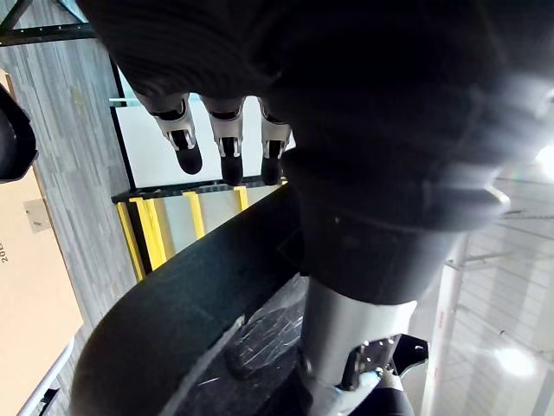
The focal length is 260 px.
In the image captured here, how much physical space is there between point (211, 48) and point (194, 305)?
2.95 inches

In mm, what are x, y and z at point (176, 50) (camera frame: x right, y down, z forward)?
(-27, -43, 66)

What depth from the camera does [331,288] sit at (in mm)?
70

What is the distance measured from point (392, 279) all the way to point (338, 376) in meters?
0.042

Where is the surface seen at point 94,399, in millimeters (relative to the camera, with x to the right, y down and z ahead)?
(-56, 54, 77)

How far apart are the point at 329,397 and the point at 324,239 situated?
0.060 meters

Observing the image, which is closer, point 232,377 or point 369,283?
point 369,283

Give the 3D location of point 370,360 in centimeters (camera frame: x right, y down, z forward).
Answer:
(2.7, 4.5, 8.1)

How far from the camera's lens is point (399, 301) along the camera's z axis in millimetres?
68

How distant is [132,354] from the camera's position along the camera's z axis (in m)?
0.080

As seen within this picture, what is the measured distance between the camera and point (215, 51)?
0.064 meters

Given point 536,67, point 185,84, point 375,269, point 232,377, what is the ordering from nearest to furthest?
point 536,67, point 375,269, point 185,84, point 232,377

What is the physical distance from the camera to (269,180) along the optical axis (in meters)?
0.190

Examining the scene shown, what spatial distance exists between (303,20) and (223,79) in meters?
0.037

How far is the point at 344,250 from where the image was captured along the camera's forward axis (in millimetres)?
62

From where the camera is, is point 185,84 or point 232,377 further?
point 232,377

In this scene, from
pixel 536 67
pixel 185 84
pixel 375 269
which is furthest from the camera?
pixel 185 84

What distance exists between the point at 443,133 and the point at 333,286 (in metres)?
0.043

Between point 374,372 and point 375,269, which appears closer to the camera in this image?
point 375,269

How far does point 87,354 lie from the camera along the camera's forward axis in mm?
84

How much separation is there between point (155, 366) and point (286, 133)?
12.9cm

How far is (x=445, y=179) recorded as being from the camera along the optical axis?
0.053 m

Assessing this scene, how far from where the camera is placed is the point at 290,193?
0.108m
